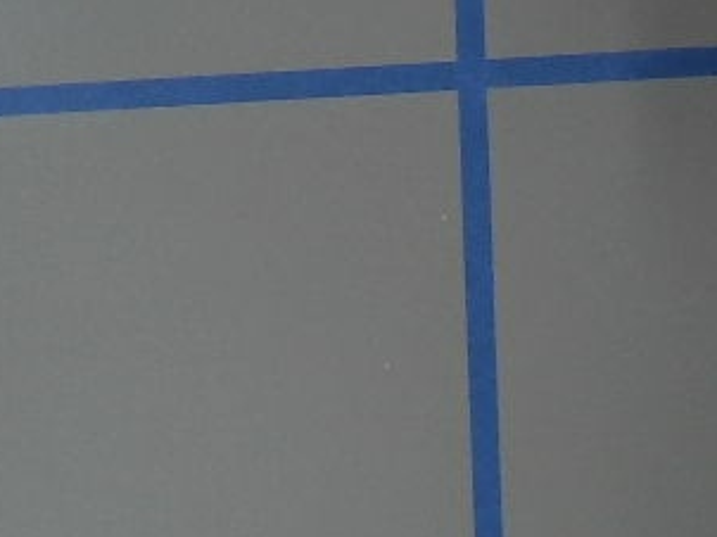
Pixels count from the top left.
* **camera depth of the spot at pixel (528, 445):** 38.1 cm
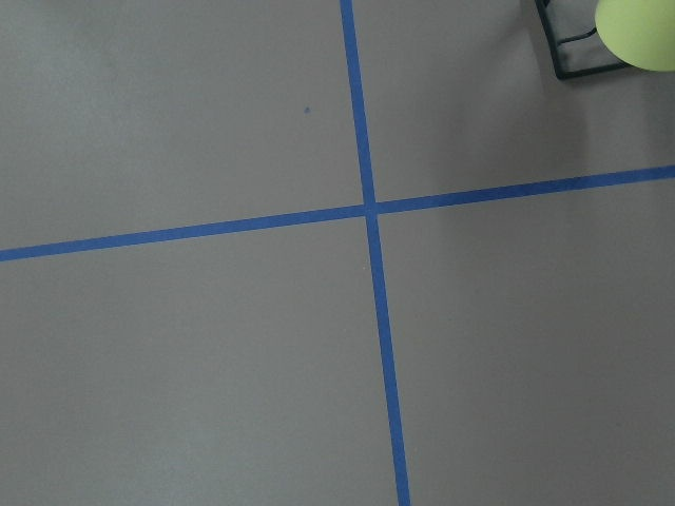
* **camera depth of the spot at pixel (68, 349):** 44.2 cm
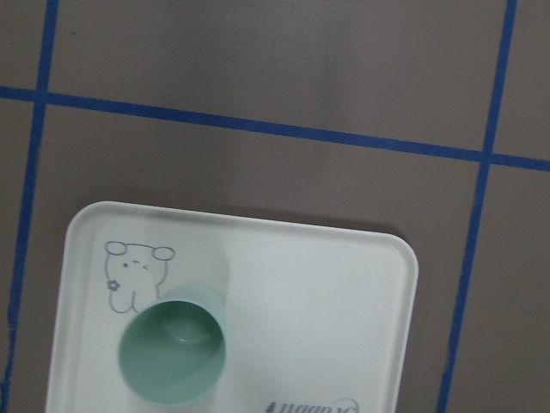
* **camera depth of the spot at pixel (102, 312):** 35.1 cm
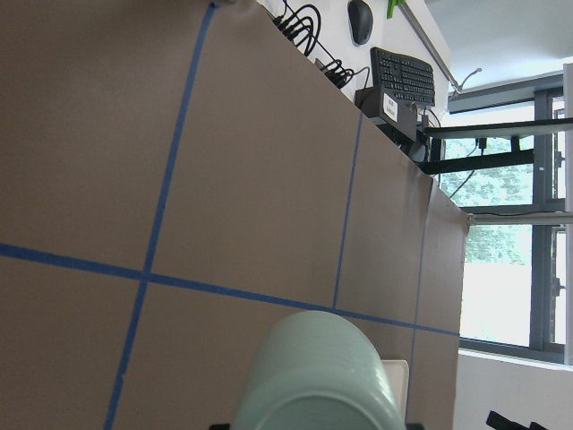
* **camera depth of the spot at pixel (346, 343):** 15.5 cm
